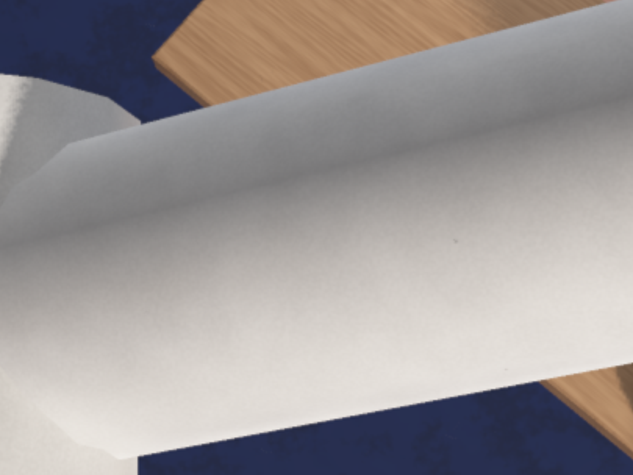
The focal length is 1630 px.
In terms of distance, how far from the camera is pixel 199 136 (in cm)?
33.8

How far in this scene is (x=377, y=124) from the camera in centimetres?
32.1

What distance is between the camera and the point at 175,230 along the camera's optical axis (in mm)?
328

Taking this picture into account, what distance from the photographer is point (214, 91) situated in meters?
1.059

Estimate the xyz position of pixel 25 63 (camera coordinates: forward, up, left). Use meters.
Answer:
(2.061, 0.223, 0.372)

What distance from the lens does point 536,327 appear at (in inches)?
12.46

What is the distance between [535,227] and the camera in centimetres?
30.6

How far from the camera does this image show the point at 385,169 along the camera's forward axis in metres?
0.315

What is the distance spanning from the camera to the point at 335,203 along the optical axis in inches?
12.52

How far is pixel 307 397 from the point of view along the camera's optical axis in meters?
0.335
